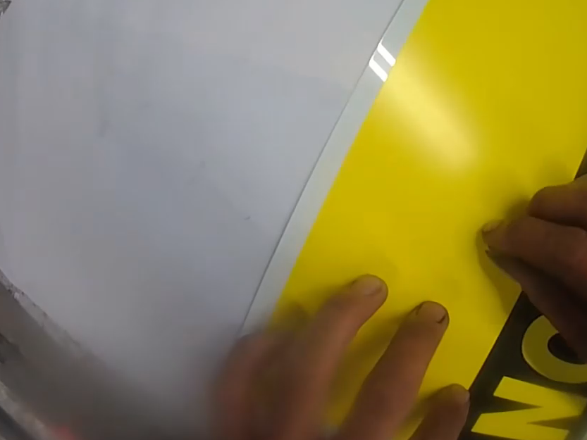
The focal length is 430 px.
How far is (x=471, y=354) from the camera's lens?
0.20 m

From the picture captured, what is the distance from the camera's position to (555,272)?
0.471ft

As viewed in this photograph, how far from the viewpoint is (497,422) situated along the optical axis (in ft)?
0.69

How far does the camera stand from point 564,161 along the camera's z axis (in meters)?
0.19

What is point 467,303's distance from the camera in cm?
19.8

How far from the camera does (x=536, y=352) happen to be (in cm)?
20.3

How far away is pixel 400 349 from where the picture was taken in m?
0.17

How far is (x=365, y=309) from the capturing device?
175mm

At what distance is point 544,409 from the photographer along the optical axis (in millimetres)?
211
